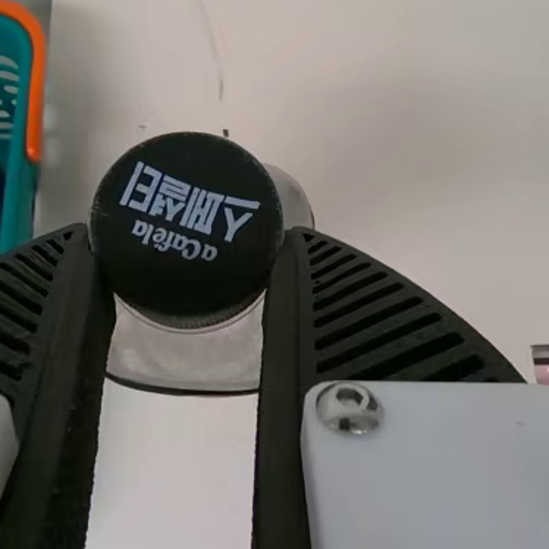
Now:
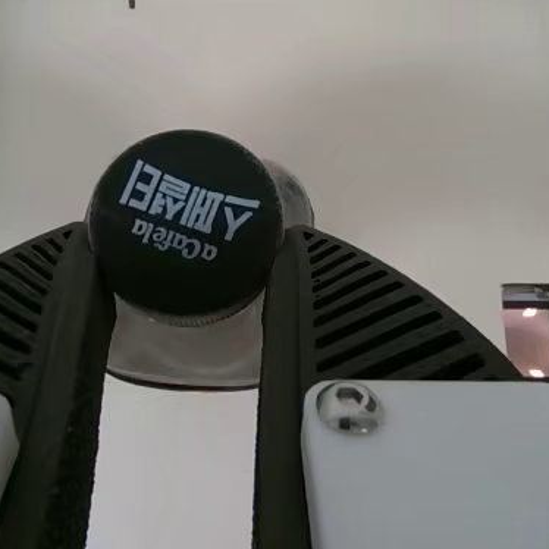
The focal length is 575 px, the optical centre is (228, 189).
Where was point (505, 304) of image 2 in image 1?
[535, 361]
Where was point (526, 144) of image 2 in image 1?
[540, 233]
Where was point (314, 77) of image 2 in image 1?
[371, 185]
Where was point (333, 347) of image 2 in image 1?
on the gripper
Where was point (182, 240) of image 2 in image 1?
moved
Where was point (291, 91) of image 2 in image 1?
[354, 198]
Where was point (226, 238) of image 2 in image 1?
moved
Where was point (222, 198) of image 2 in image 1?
moved
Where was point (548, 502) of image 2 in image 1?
on the gripper
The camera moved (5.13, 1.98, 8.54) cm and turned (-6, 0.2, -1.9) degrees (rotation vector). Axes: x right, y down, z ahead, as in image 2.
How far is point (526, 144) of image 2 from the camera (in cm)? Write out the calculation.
Match in image 1: (540, 233)
Lens distortion: small
Corrected for the turn = (540, 233) rotated by (6, -0.2, 1.9) degrees = (536, 183)
Parallax in y = 183 - 144 = 39 px
Pixels from centre = 183 - 189 = -6 px
Depth = (focal length * move down - pixels from centre * move ahead) / parallax = (575 * 1.98 - (-6) * 8.54) / 39 = (1138.5 - (-51.24)) / 39 = 1189.74 / 39 = 30.5 cm
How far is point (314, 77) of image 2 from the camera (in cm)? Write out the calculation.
Match in image 1: (371, 185)
Lens distortion: small
Corrected for the turn = (371, 185) rotated by (6, -0.2, 1.9) degrees = (371, 129)
Parallax in x = 371 - 314 = 57 px
Pixels from centre = 371 - 228 = 143 px
Depth = (focal length * move right - pixels from centre * move ahead) / parallax = (575 * 5.13 - 143 * 8.54) / 57 = (2949.75 - 1221.22) / 57 = 1728.53 / 57 = 30.3 cm
